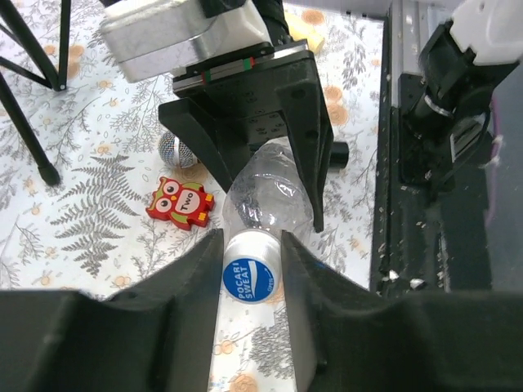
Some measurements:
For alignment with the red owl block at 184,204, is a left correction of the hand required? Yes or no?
yes

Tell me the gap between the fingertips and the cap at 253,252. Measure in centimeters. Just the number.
0.7

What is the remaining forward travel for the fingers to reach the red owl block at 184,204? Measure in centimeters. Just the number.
14.9

